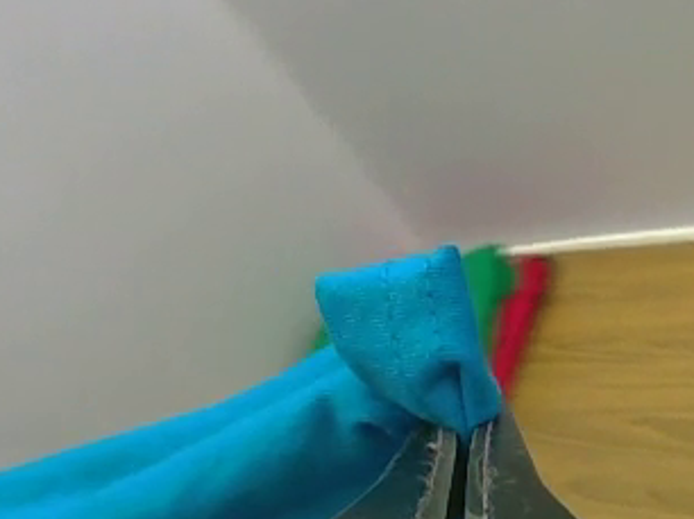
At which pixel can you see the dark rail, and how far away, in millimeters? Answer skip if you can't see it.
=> skip
Need depth of the spot at pixel (x=180, y=264) from the camera. Answer in millimeters. Number only.
=> 987
Point to the pinched cloth, then give the depth in millimeters. Answer skip if you can't see it.
=> (x=407, y=338), 134mm
